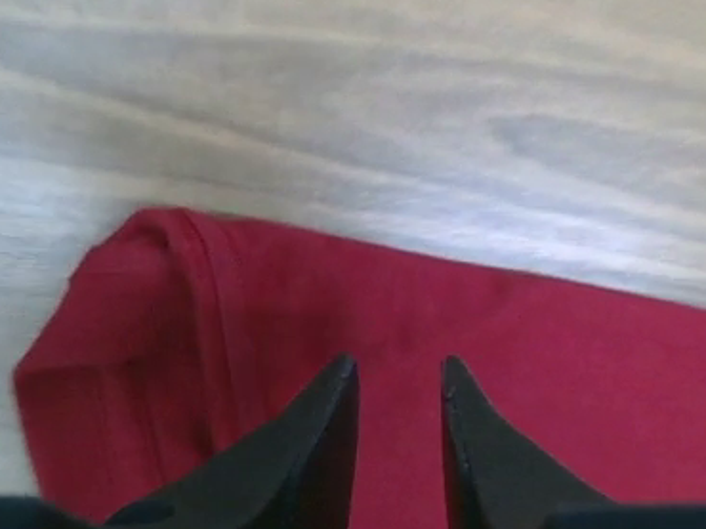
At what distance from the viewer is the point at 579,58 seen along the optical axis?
195 millimetres

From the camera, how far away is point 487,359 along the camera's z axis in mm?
196

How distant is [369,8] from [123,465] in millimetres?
120

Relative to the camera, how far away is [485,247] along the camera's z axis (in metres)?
0.194

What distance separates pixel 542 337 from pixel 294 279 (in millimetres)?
70

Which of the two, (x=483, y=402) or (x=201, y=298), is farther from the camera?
(x=201, y=298)

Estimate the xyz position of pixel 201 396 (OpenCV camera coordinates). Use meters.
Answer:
(-0.035, 0.030, 0.176)

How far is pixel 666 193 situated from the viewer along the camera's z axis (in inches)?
8.14

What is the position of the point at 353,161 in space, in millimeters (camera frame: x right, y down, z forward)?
(1, -25, 183)

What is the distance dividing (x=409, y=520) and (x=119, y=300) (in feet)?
0.306

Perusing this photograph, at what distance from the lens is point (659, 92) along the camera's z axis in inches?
7.97

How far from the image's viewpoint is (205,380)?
173 mm

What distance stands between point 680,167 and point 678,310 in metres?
0.042

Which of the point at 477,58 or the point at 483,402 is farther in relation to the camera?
the point at 477,58

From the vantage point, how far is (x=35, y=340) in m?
0.170

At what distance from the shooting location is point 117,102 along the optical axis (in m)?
0.169

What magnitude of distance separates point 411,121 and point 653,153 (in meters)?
0.073

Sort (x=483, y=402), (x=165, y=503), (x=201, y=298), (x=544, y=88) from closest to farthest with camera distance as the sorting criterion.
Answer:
(x=165, y=503)
(x=483, y=402)
(x=201, y=298)
(x=544, y=88)

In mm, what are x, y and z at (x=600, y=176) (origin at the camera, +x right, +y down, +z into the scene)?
(68, -24, 201)

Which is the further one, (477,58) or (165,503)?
(477,58)

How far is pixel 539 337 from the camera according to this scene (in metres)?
0.198

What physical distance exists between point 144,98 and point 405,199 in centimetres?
6.5

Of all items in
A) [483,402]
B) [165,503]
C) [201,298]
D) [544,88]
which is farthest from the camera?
[544,88]
